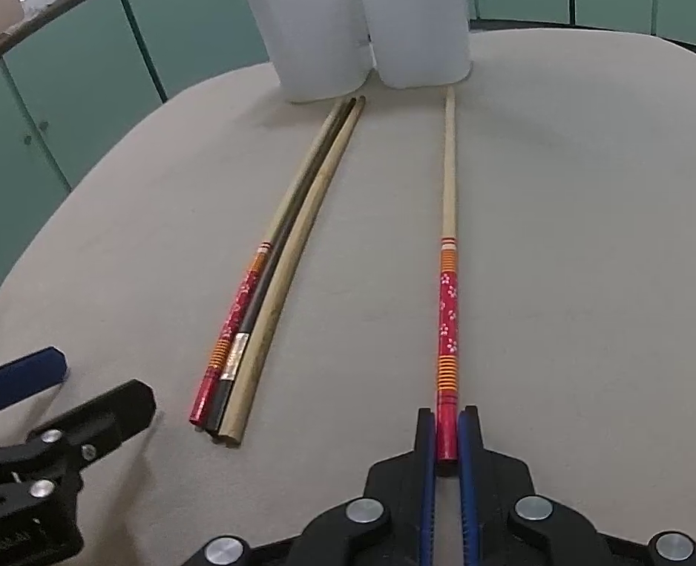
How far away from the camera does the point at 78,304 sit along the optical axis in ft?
0.768

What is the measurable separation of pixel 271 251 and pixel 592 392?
0.142m

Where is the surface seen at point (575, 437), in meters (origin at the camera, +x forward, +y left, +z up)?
(0.108, -0.061, -0.043)

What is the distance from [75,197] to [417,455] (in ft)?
1.313

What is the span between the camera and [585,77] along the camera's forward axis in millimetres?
251

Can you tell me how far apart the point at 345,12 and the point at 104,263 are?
0.219 metres

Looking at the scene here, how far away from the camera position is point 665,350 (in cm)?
11.5

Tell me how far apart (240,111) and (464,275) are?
10.68 inches

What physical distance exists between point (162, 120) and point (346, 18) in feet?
0.788

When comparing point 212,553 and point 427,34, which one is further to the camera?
point 427,34

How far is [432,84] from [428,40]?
33 mm

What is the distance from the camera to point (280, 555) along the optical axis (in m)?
0.074

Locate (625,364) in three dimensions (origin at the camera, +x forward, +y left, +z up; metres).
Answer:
(0.117, -0.082, -0.024)

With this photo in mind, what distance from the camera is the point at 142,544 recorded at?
12.5 centimetres

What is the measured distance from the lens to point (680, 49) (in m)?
0.266

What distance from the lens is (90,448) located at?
12.0 centimetres

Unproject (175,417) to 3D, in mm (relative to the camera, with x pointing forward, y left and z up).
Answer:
(157, 66, -48)

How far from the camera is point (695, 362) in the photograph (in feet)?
0.354

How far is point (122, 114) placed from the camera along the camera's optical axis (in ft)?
4.172

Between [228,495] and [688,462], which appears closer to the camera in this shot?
[688,462]

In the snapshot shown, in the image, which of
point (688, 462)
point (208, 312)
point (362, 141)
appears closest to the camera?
point (688, 462)

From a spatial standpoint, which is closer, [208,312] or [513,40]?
[208,312]

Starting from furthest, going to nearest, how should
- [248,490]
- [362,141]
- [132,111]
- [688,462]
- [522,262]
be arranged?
1. [132,111]
2. [362,141]
3. [522,262]
4. [248,490]
5. [688,462]
